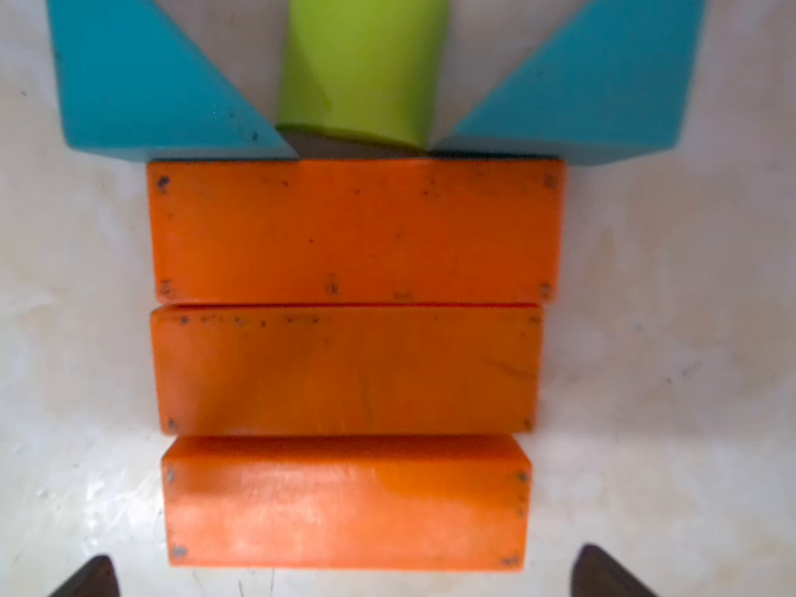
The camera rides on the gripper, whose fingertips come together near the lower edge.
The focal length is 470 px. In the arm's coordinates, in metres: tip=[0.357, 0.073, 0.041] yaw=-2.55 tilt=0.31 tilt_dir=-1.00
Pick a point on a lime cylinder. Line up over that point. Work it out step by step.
Lime cylinder: pixel (364, 48)
Where the gripper would land: (335, 537)
Gap right in the image: about 0.006 m
Gap up in the image: about 0.101 m
Image right, in the arm's axes = (cos(yaw), sin(yaw)) = (cos(-2.55), sin(-2.55)) = (-0.830, -0.558)
Image up, in the arm's axes = (-sin(yaw), cos(yaw)) = (0.558, -0.830)
Move = gap right * image right + gap up * image up = 0.006 * (-0.830, -0.558) + 0.101 * (0.558, -0.830) = (0.051, -0.087) m
Goal = tip + move = (0.357, 0.073) + (0.051, -0.087) = (0.408, -0.014) m
Distance to move = sqrt(0.051^2 + (-0.087)^2) = 0.101 m
Lined up to begin with (within 0.02 m)? 0.101 >= 0.02, so no
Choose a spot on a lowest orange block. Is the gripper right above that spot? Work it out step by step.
Lowest orange block: pixel (346, 501)
Where the gripper would land: (335, 537)
Gap right in the image: about 0.003 m
Gap up in the image: about 0.009 m
Image right, in the arm's axes = (cos(yaw), sin(yaw)) = (cos(-2.55), sin(-2.55)) = (-0.830, -0.558)
Image up, in the arm's axes = (-sin(yaw), cos(yaw)) = (0.558, -0.830)
Move = gap right * image right + gap up * image up = 0.003 * (-0.830, -0.558) + 0.009 * (0.558, -0.830) = (0.003, -0.009) m
Goal = tip + move = (0.357, 0.073) + (0.003, -0.009) = (0.360, 0.064) m
Distance to move = sqrt(0.003^2 + (-0.009)^2) = 0.009 m
Lined up (within 0.02 m)? 0.009 < 0.02, so yes
